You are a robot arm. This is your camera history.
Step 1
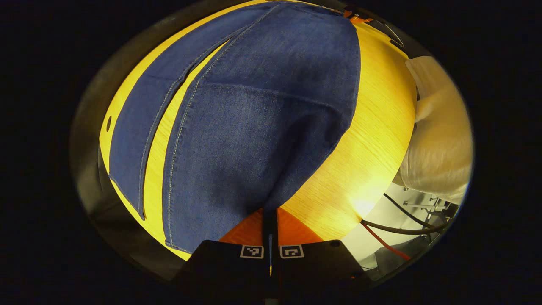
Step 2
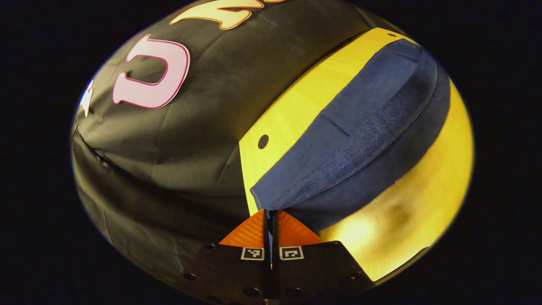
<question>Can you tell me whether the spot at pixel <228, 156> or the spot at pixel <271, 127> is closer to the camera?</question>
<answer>the spot at pixel <271, 127></answer>
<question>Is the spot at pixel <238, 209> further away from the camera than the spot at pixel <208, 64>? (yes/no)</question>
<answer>yes</answer>
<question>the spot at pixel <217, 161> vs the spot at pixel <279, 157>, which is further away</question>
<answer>the spot at pixel <217, 161></answer>
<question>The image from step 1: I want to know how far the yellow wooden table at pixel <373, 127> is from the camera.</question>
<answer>0.115 meters</answer>
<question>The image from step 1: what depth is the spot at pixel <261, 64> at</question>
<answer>0.116 meters</answer>
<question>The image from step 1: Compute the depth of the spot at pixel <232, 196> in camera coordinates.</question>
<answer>0.127 meters</answer>
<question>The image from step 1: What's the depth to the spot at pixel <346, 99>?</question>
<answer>0.113 meters</answer>
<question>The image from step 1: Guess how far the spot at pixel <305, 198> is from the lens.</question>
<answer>0.125 meters</answer>
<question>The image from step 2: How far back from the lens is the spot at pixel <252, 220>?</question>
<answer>0.110 meters</answer>
